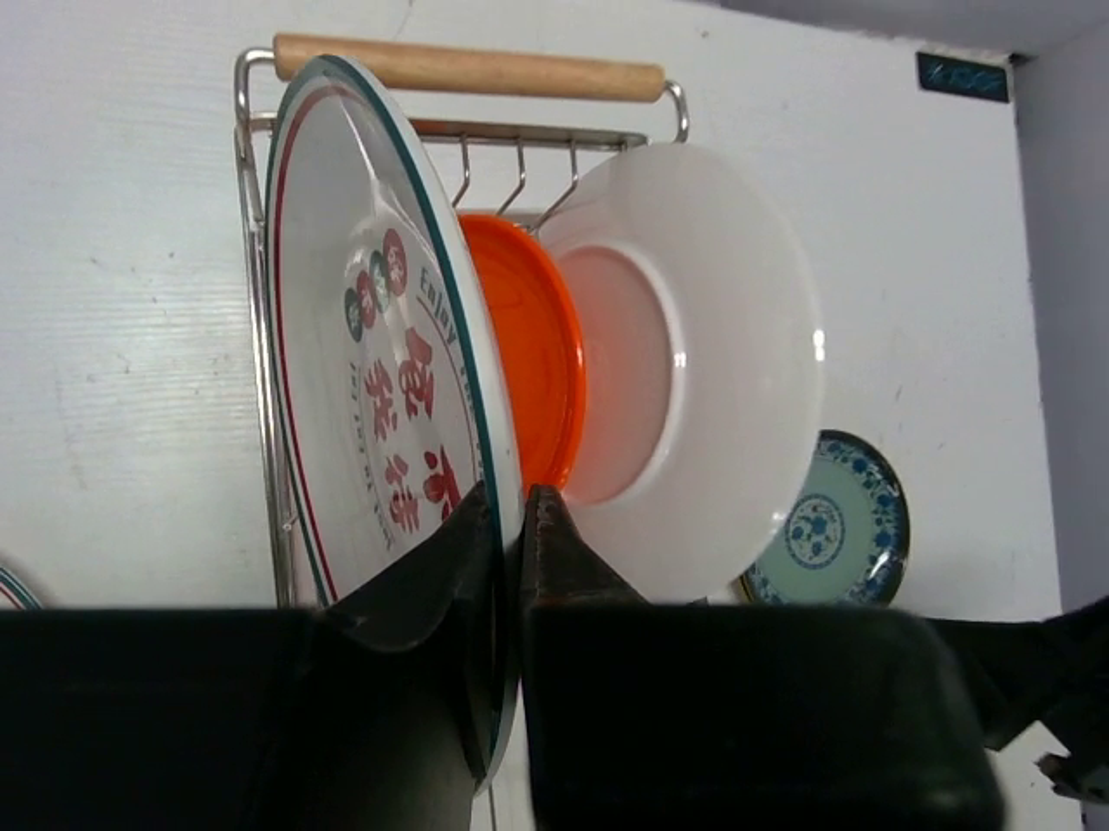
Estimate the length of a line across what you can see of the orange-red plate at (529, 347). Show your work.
Actual span ≈ 10.8 cm
Opposite edges: (507, 221), (568, 475)
Span in the image = √((568 - 507)² + (475 - 221)²) = 261 px
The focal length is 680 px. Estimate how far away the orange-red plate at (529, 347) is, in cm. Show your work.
Distance from the camera = focal length · actual span / span in the image = 680 · 10.8 / 261 = 28.1 cm
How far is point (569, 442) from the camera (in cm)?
27.0
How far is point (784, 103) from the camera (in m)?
0.512
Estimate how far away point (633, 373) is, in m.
0.261
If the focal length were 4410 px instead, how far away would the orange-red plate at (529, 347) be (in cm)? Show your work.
Distance from the camera = focal length · actual span / span in the image = 4410 · 10.8 / 261 = 182.5 cm
